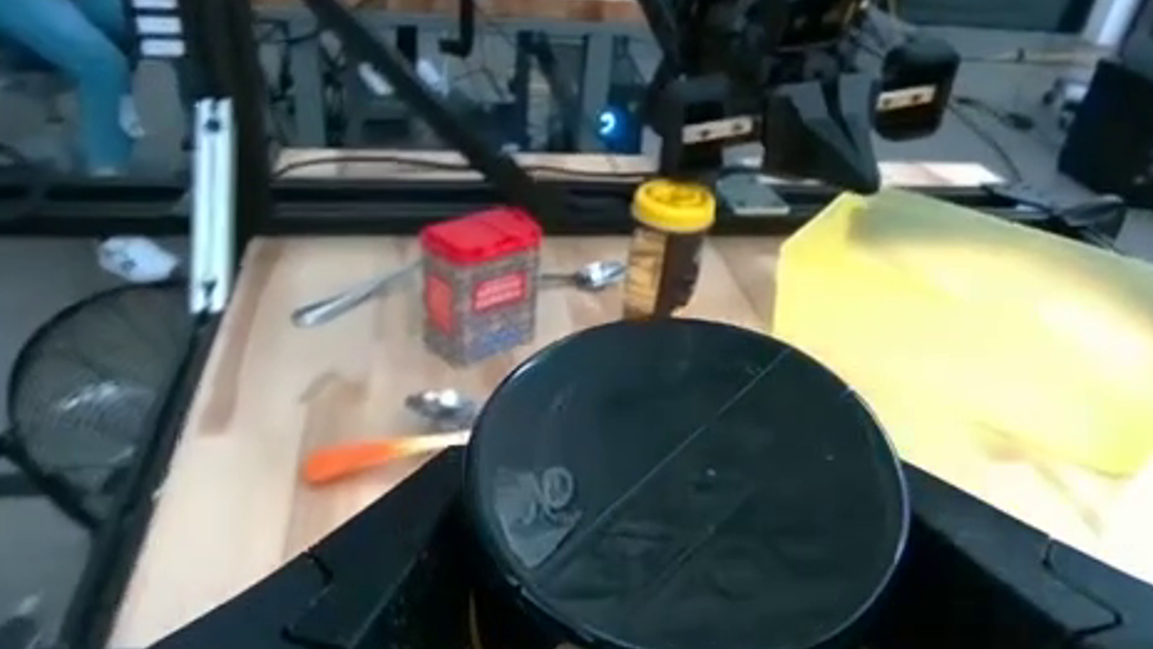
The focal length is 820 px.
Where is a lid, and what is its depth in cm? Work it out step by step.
Location: (483, 234)
Edge pixels: (425, 250), (534, 223)
Size in the image = √((534 - 425)² + (250 - 223)²) = 112 px
Real size ≈ 7.1 cm
Depth = focal length × real size / size in the image = 820 × 7.1 / 112 = 52.0 cm
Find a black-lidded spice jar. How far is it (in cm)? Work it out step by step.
Location: (687, 488)
Edge pixels: (478, 561), (895, 561)
Size in the image = 895 - 478 = 417 px
Real size ≈ 3.9 cm
Depth = focal length × real size / size in the image = 820 × 3.9 / 417 = 7.7 cm
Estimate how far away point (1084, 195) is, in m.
3.347
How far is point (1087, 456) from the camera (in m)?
0.480
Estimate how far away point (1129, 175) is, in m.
3.193
